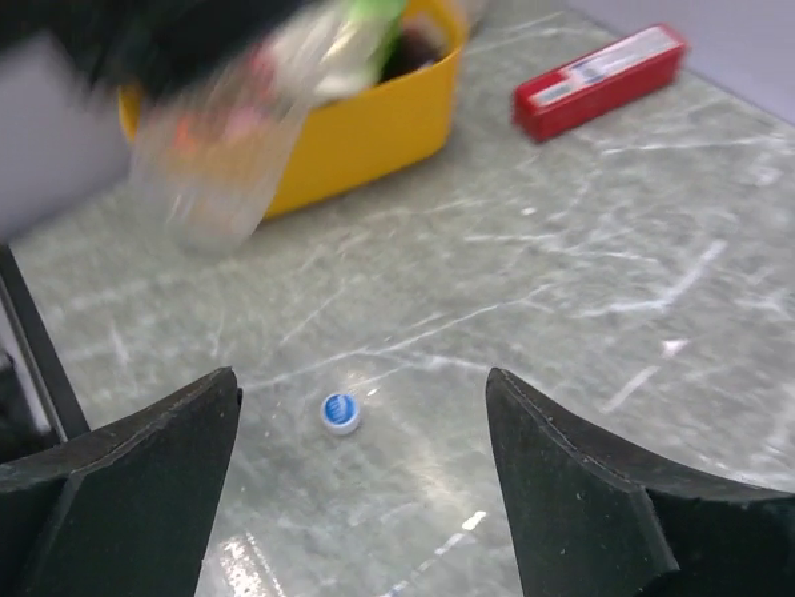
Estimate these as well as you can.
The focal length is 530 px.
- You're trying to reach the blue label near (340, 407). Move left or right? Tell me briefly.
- Left, as far as I can tell.
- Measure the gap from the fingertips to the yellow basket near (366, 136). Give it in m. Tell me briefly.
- roughly 0.370 meters
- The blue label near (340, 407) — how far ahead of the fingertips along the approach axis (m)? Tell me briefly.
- 0.125 meters from the fingertips.
